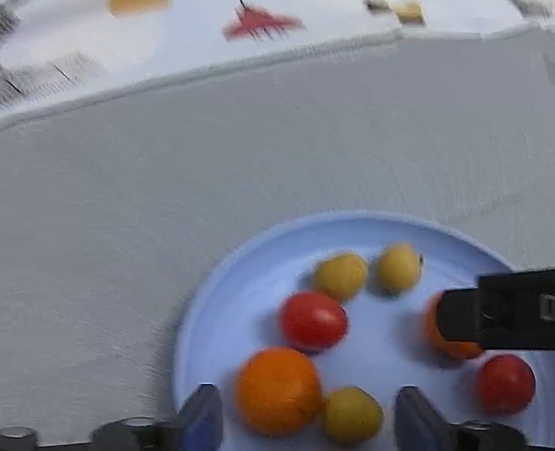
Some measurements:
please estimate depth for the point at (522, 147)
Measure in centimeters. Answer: roughly 42.7 cm
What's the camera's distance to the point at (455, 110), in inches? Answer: roughly 17.8 in
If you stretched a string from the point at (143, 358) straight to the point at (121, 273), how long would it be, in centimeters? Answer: roughly 5.7 cm
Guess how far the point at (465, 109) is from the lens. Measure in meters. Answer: roughly 0.455 m
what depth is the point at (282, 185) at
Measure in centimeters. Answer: roughly 36.9 cm
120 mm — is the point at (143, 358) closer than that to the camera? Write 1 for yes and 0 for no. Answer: 0
